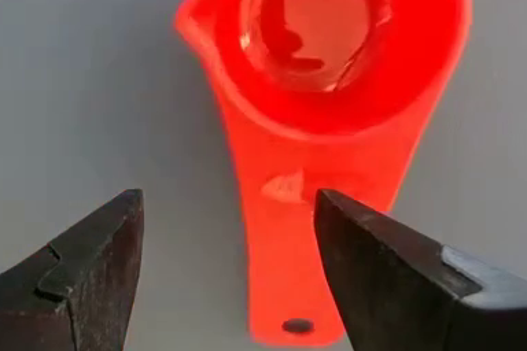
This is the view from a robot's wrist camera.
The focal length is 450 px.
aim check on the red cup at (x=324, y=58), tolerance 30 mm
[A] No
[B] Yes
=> A
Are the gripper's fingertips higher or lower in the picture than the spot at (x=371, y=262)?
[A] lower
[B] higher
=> B
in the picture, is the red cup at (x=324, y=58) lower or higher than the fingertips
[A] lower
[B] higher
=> B
